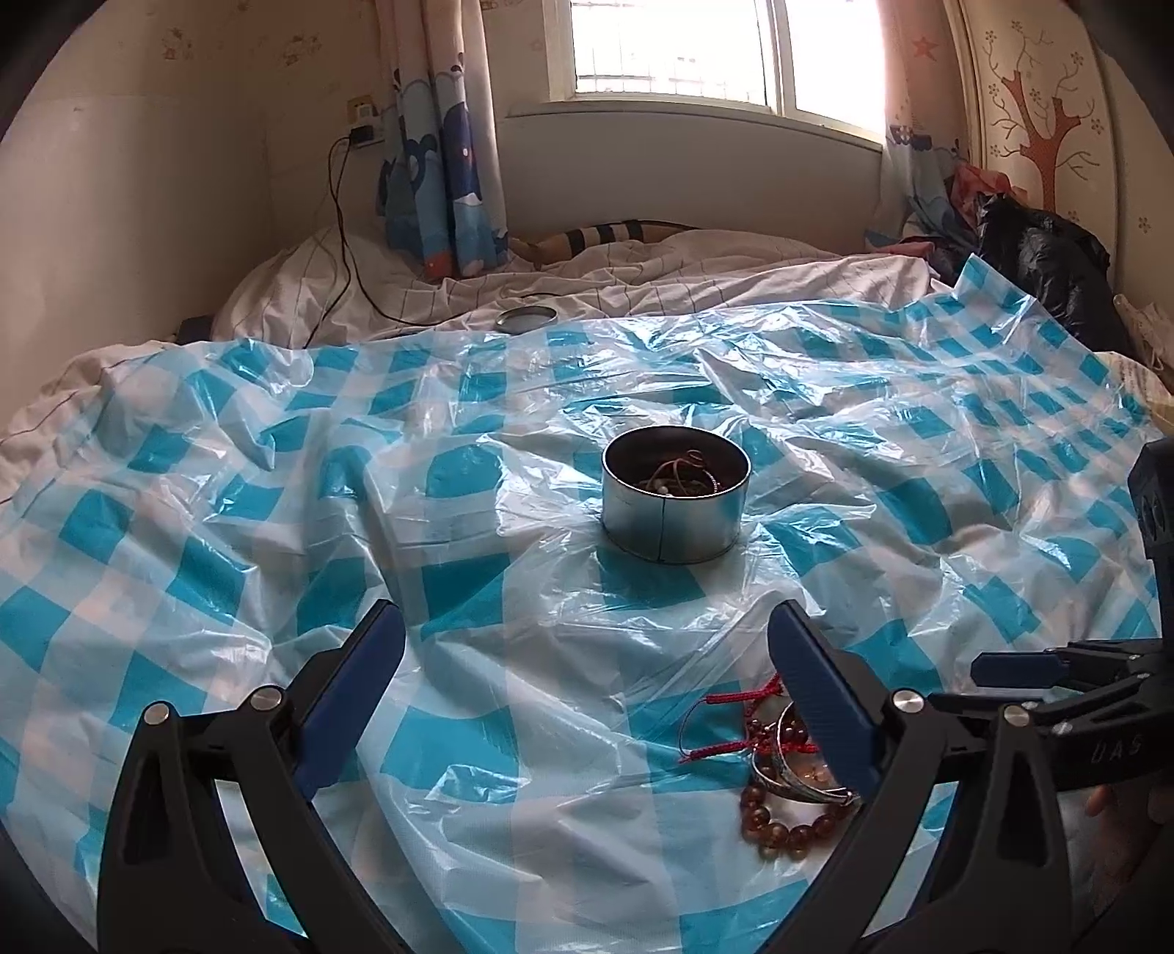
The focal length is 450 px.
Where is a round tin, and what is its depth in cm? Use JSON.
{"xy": [676, 505], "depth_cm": 25.7}
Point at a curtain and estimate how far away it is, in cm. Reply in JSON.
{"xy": [439, 147], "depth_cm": 68.0}
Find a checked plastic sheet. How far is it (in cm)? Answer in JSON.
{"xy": [219, 529], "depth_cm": 26.7}
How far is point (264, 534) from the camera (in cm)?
28.3
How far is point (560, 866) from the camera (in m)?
0.119
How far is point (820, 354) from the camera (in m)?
0.528
